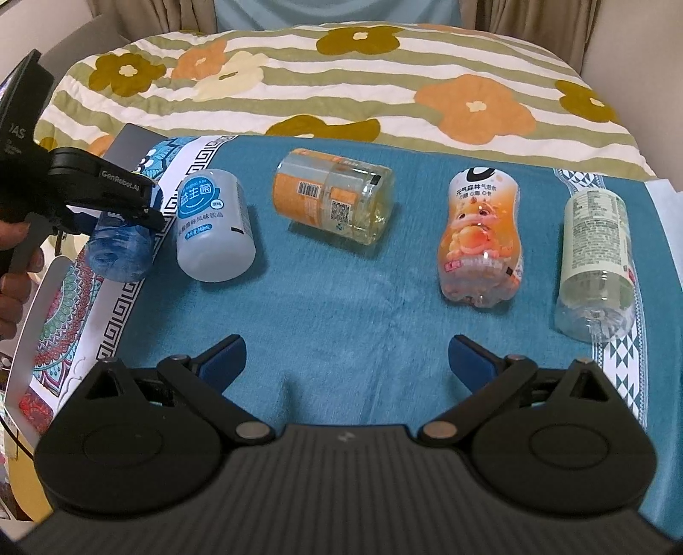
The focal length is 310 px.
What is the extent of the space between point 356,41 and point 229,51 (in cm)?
46.2

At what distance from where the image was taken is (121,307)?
0.252 metres

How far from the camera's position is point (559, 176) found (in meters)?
0.290

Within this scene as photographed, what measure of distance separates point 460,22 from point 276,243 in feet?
4.740

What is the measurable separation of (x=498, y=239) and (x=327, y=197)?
118mm

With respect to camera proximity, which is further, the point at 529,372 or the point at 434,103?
the point at 434,103

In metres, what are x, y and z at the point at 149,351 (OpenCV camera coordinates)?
(-0.168, 0.077, 0.229)

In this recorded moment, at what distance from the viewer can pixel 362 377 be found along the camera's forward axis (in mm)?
207

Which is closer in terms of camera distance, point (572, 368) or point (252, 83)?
point (572, 368)

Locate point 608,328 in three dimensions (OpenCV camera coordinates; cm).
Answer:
(20.8, 5.2, 18.3)

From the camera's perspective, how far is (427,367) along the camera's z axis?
0.671ft

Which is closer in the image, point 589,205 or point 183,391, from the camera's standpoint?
point 183,391

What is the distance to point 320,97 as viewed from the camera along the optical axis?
0.699 m

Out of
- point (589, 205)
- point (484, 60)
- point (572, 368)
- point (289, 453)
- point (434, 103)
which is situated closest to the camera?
point (289, 453)

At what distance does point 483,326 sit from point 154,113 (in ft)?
3.476

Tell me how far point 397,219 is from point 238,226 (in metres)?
0.130

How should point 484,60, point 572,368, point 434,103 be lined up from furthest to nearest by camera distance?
point 484,60 → point 434,103 → point 572,368

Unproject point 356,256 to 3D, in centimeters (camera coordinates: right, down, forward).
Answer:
(0.9, -0.5, 25.3)

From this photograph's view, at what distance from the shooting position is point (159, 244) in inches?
11.19

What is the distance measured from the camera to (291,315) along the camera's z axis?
0.771 feet

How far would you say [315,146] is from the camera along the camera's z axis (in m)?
0.333

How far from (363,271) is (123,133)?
0.691m

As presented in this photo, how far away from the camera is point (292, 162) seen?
0.757 feet
